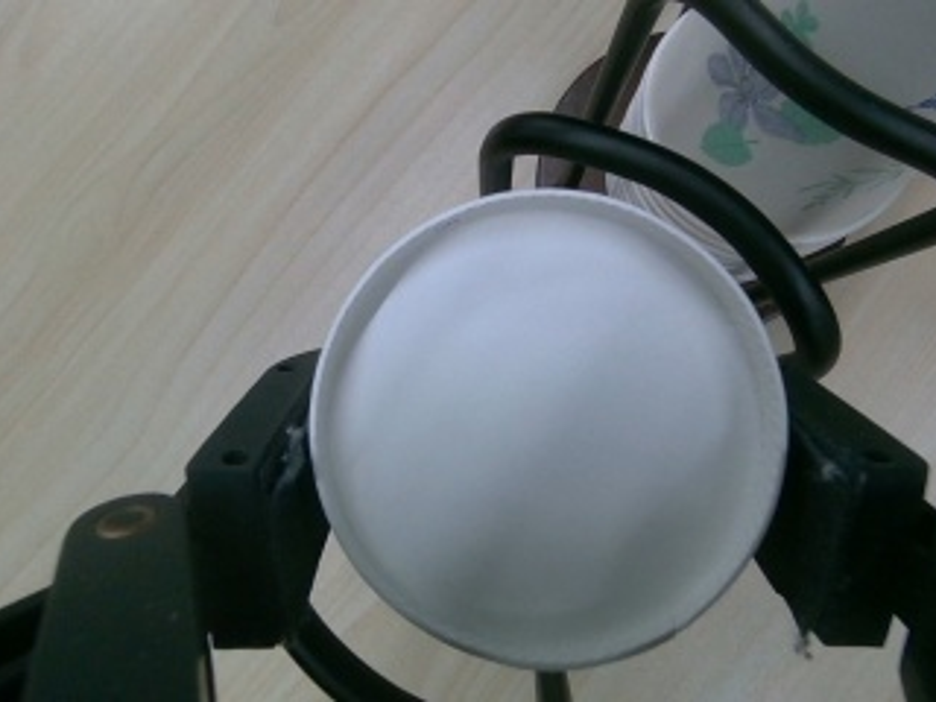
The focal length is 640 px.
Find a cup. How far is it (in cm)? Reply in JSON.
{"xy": [548, 416], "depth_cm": 7.7}
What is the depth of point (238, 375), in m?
0.224
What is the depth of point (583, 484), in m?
0.076
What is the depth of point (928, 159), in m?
0.093
